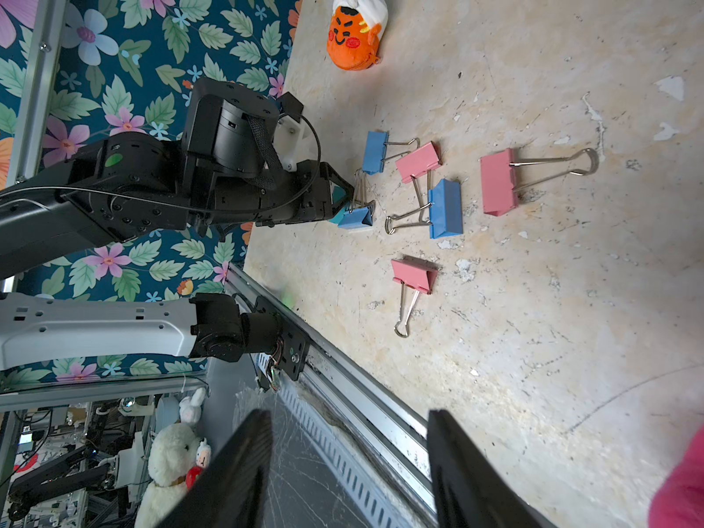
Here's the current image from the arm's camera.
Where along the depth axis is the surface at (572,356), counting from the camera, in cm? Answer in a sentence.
Along the camera's viewing axis, the surface at (572,356) is 22.0 cm out.
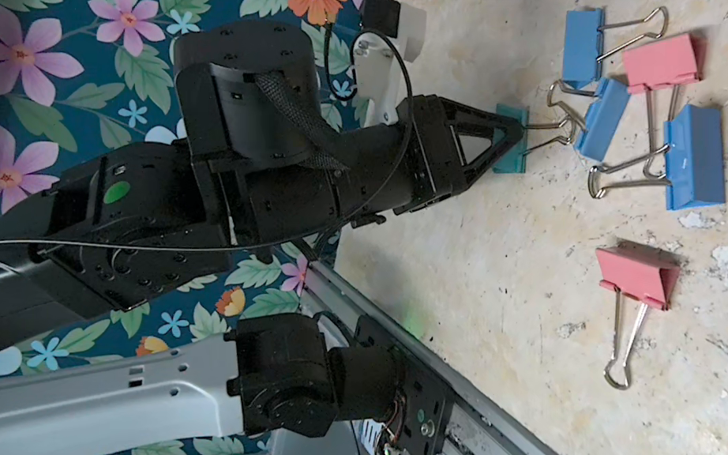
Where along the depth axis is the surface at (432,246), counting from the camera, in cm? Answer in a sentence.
Along the camera's viewing axis, the surface at (432,246) is 51.6 cm out.
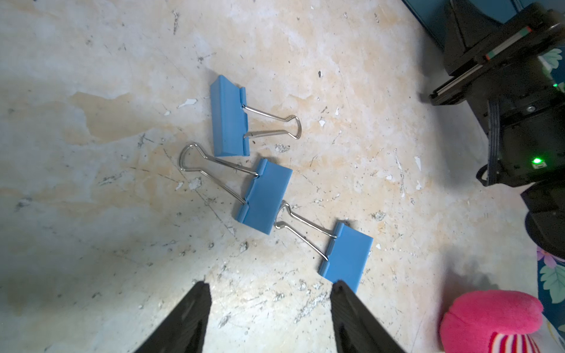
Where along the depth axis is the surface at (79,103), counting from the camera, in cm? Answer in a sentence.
Along the camera's viewing axis, the surface at (79,103) is 11.4 cm out.
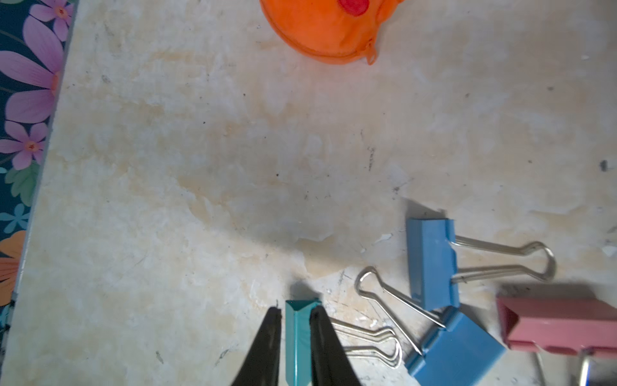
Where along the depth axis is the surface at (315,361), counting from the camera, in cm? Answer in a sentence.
Along the camera's viewing axis, the surface at (315,361) is 8.1 cm out.
